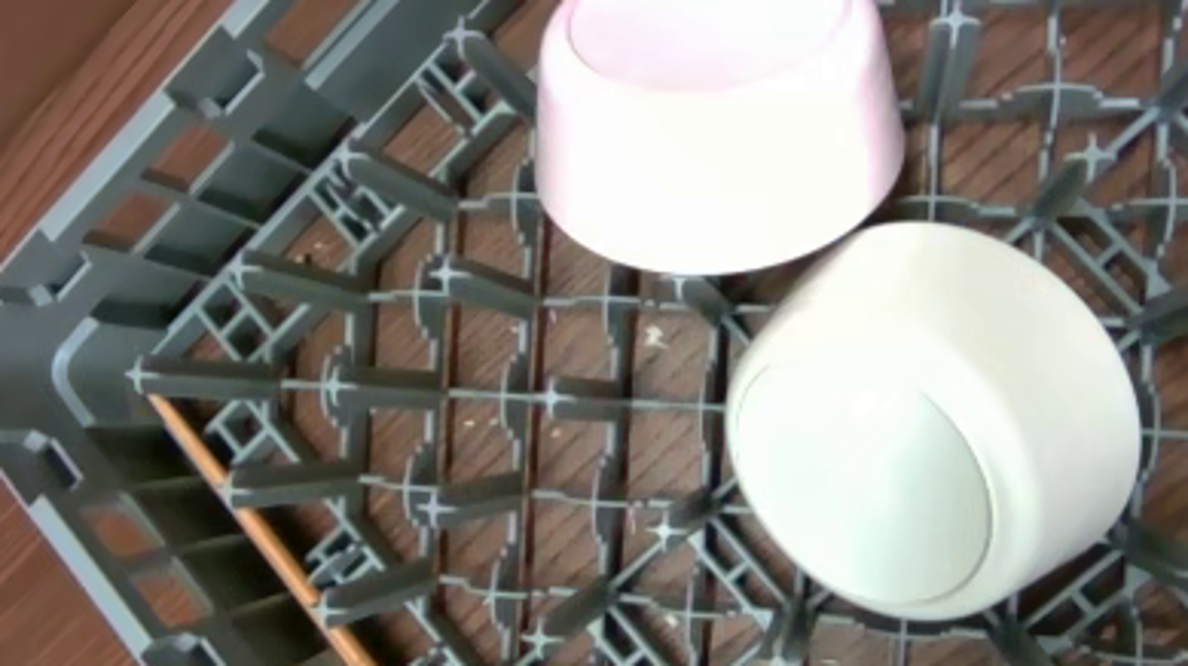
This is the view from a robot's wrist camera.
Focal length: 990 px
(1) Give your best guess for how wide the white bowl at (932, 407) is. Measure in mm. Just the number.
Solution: 106
